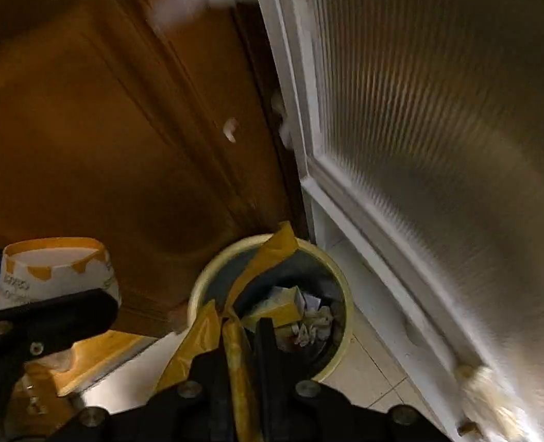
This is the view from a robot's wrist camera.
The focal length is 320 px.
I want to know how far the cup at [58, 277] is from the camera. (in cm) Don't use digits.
Ten centimetres.
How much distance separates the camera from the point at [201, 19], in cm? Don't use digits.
Nineteen centimetres.
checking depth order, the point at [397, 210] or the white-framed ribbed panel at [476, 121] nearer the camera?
The white-framed ribbed panel at [476, 121].
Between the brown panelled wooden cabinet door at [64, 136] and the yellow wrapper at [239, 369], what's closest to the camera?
The yellow wrapper.
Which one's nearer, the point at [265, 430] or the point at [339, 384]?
The point at [265, 430].
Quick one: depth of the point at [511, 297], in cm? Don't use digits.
Fourteen centimetres.
